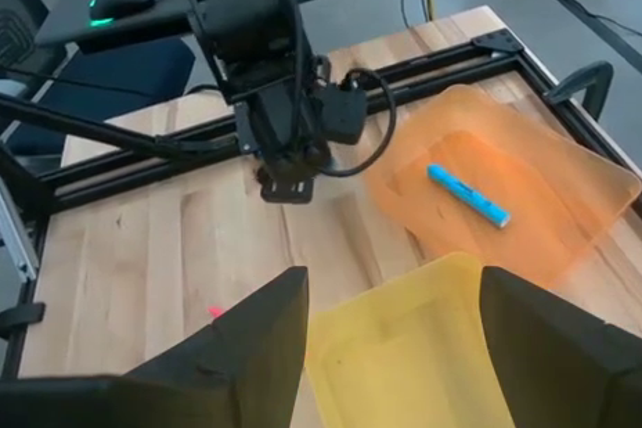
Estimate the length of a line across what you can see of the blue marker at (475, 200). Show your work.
Physical size ≈ 12.0 cm
Edges: (428, 167), (506, 222)
Size in the image = √((506 − 428)² + (222 − 167)²) = 95 px
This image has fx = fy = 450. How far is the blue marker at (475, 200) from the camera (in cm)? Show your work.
Distance from the camera = focal length × physical size / size in the image = 450 × 12.0 / 95 = 56.8 cm
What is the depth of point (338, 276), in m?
0.513
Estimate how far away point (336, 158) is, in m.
0.620
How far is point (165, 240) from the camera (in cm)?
58.6
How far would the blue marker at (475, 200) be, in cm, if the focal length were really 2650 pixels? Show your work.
Distance from the camera = focal length × physical size / size in the image = 2650 × 12.0 / 95 = 334.7 cm
